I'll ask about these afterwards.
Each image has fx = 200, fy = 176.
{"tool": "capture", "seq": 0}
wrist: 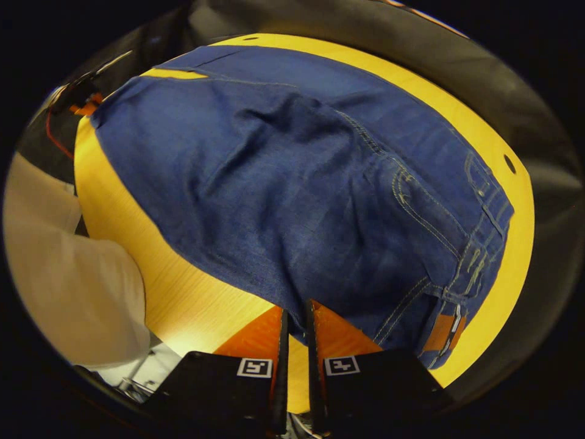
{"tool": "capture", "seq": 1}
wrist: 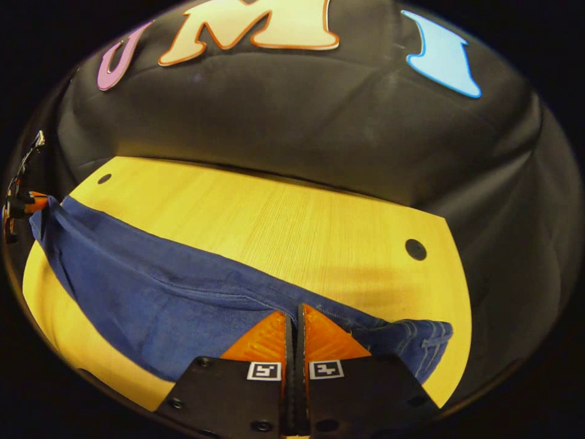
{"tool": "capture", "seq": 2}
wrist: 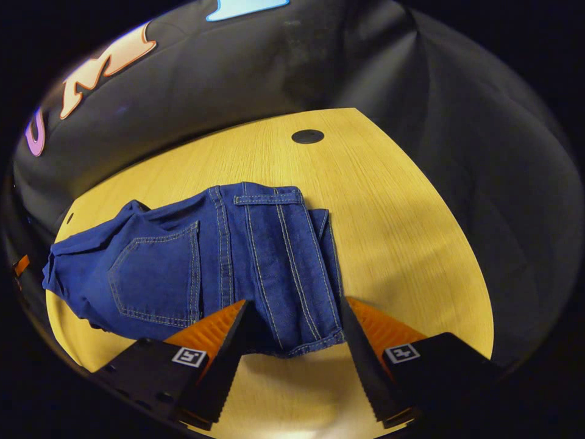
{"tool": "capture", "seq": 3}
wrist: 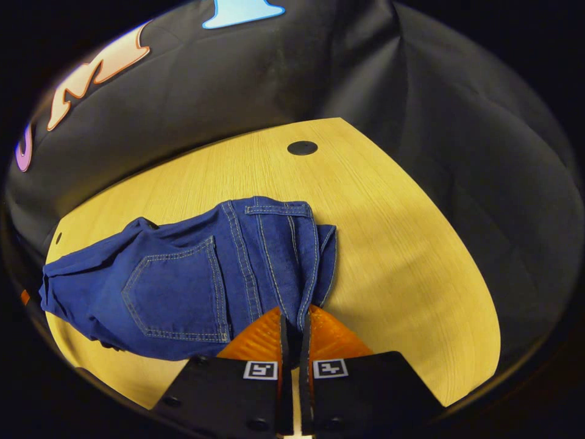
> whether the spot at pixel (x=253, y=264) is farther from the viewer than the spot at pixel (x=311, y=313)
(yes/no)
yes
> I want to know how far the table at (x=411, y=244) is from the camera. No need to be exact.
18 centimeters
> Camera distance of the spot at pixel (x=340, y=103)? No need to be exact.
38 centimeters
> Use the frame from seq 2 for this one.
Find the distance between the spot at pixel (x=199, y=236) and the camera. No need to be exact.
17 centimeters
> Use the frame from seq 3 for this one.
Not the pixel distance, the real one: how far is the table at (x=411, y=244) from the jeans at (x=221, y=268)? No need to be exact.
19 centimeters
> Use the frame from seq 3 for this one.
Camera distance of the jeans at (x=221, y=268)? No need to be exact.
17 centimeters
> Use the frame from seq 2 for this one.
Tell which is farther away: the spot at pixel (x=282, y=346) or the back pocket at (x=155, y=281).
the back pocket at (x=155, y=281)
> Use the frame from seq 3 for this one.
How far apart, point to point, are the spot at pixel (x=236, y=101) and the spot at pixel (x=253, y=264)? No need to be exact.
36 centimeters
